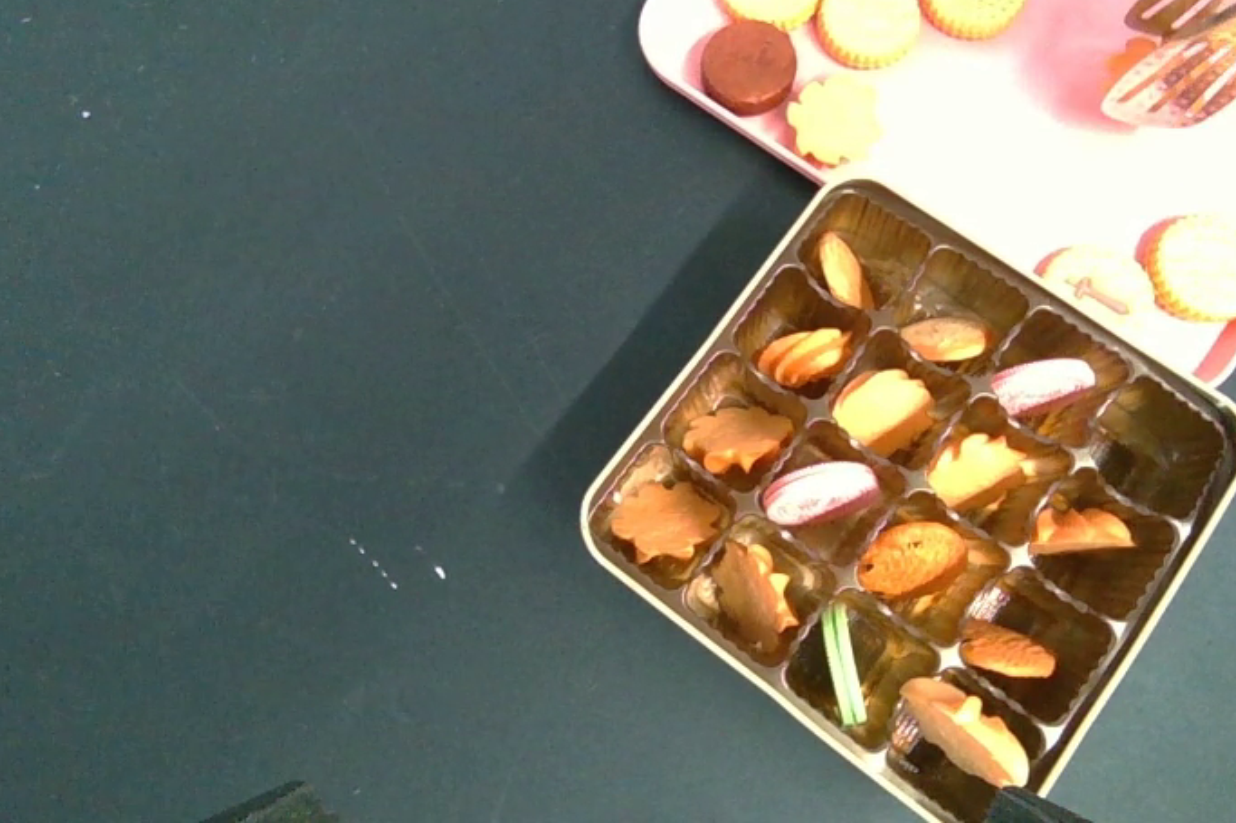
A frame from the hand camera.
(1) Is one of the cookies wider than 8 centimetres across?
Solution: no
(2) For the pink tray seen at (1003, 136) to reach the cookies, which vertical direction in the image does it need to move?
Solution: down
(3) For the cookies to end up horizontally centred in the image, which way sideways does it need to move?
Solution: left
